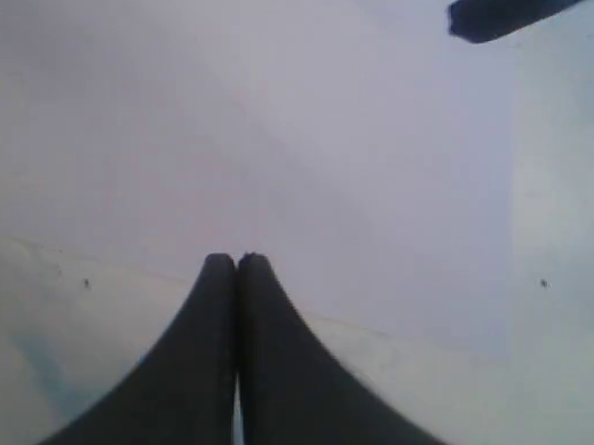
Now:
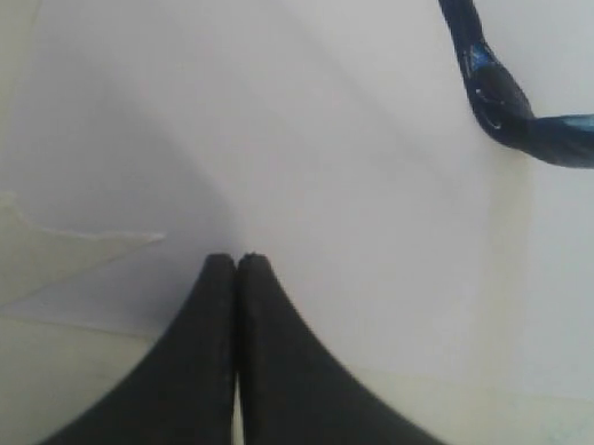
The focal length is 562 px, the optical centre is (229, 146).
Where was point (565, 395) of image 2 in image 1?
[343, 319]
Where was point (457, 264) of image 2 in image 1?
[253, 220]
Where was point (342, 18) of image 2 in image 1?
[167, 61]
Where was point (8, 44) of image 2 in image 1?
out of view
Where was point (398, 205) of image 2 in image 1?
[209, 178]
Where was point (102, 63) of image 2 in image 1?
[7, 79]
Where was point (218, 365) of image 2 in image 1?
on the gripper
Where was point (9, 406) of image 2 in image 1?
out of view
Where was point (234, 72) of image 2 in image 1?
[93, 89]
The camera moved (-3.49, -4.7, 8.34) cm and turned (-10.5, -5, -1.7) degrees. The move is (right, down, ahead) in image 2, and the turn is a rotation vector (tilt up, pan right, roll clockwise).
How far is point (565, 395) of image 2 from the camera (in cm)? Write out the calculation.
In image 1: (343, 319)
Lens distortion: small
With the camera's turn undone = (343, 319) rotated by (10.5, 5, 1.7) degrees = (386, 217)
Parallax in x = 386 - 565 = -179 px
Pixels from centre = 386 - 229 = 157 px
Depth = (focal length * move right - pixels from centre * move ahead) / parallax = (562 * (-3.49) - 157 * 8.34) / (-179) = (-1961.38 - 1309.38) / (-179) = -3270.76 / (-179) = 18.3 cm
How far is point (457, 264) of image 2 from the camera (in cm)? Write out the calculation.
In image 1: (253, 220)
Lens distortion: small
With the camera's turn undone = (253, 220) rotated by (10.5, 5, 1.7) degrees = (302, 118)
Parallax in x = 302 - 457 = -155 px
Pixels from centre = 302 - 229 = 73 px
Depth = (focal length * move right - pixels from centre * move ahead) / parallax = (562 * (-3.49) - 73 * 8.34) / (-155) = (-1961.38 - 608.82) / (-155) = -2570.2 / (-155) = 16.6 cm
